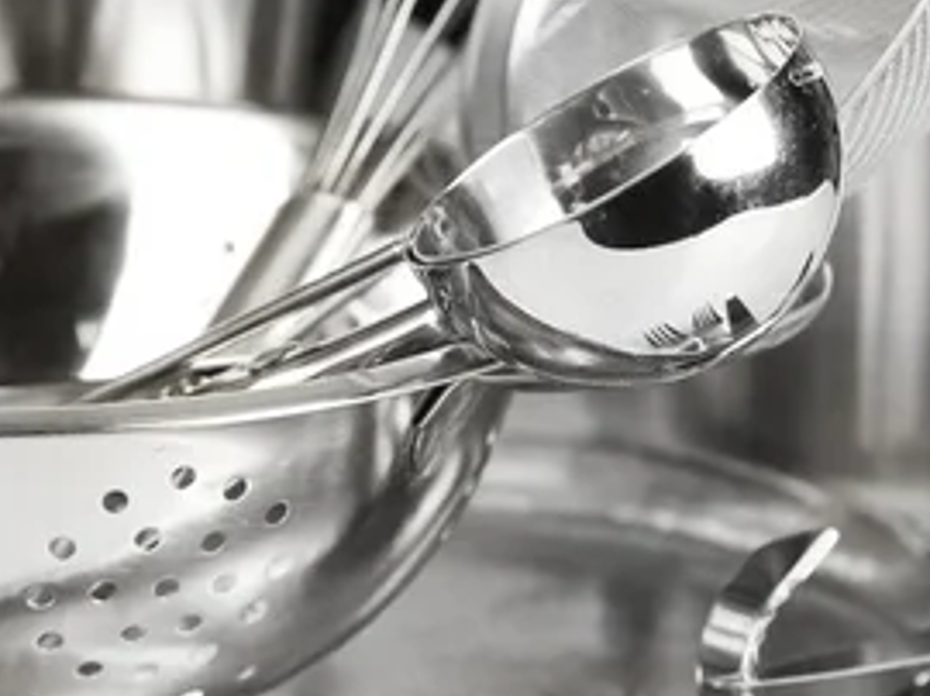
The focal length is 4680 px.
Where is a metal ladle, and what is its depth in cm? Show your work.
Position in the image: (601, 229)
Endpoints: (91, 401), (835, 132)
Apparent size = √((835 − 91)² + (401 − 132)²) = 791 px
Physical size ≈ 15.0 cm
Distance = focal length × physical size ÷ apparent size = 4680 × 15.0 ÷ 791 = 88.7 cm
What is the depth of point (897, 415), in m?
1.121
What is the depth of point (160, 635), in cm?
91.9
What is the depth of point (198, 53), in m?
1.138
